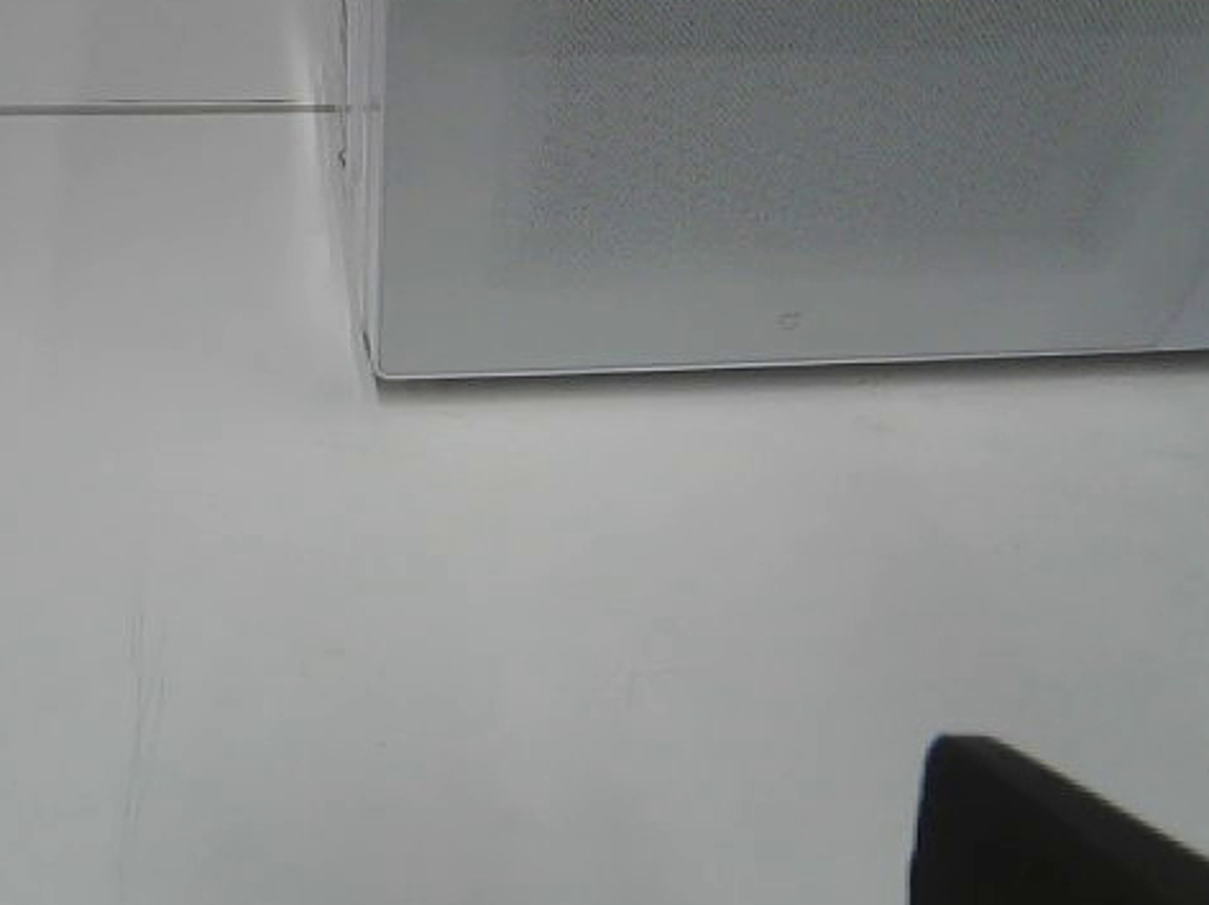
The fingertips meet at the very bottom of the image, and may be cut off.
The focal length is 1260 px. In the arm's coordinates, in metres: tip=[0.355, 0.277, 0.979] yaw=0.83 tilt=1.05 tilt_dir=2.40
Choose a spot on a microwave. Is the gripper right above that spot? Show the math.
Microwave: pixel (599, 175)
Where the gripper would land: below the picture
Error right in the picture: about 0.069 m
Error up in the picture: about 0.347 m
Picture right, in the arm's axes = (cos(yaw), sin(yaw)) = (cos(0.83), sin(0.83)) = (0.675, 0.738)
Picture up, in the arm's axes = (-sin(yaw), cos(yaw)) = (-0.738, 0.675)
Move = error right * picture right + error up * picture up = 0.069 * (0.675, 0.738) + 0.347 * (-0.738, 0.675) = (-0.210, 0.285) m
Target = tip + move = (0.355, 0.277) + (-0.210, 0.285) = (0.145, 0.562) m
Distance to move = sqrt((-0.210)^2 + 0.285^2) = 0.354 m
Lined up (within 0.02 m)? 0.354 >= 0.02, so no
